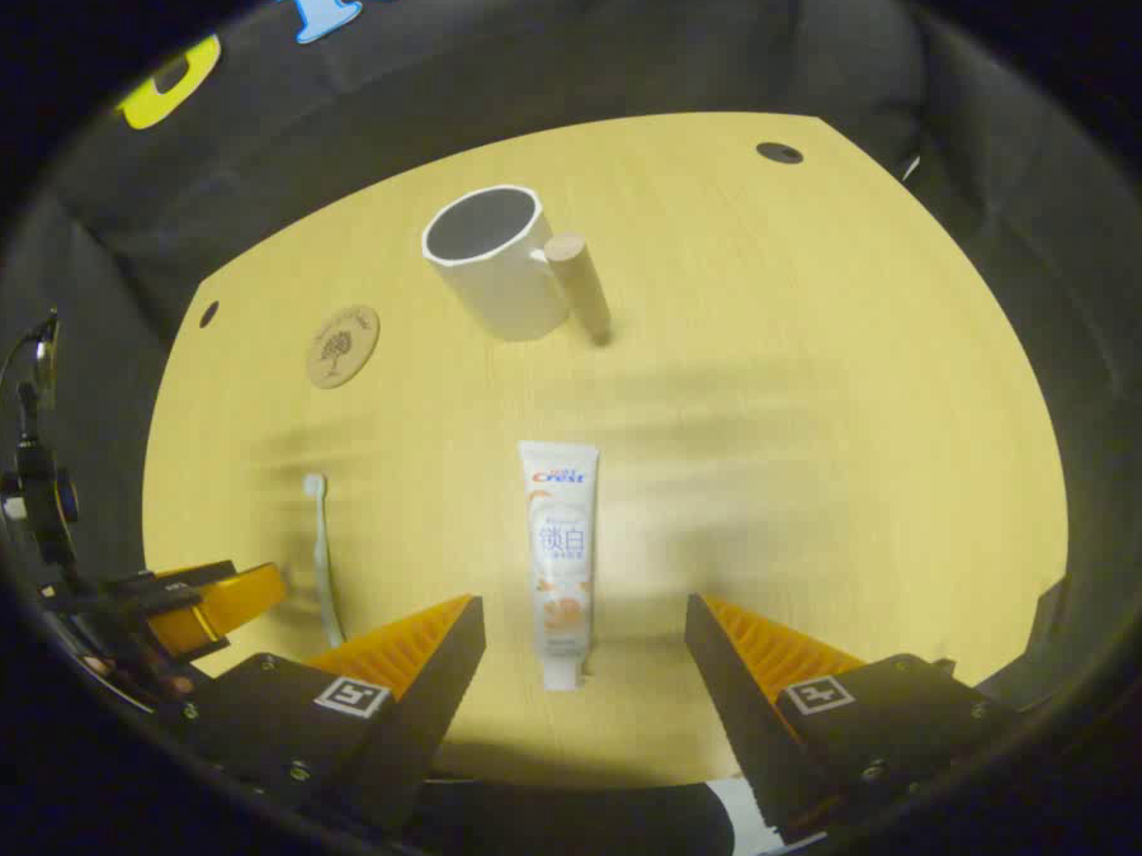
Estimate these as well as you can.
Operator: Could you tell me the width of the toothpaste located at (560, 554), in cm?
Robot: Approximately 3.7 cm.
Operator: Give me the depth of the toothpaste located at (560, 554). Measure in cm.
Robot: Close to 21.6 cm.
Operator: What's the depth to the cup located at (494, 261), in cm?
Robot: The camera is 21.4 cm from the cup located at (494, 261).
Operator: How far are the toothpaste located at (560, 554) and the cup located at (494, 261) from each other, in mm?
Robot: It comes to 192 mm.
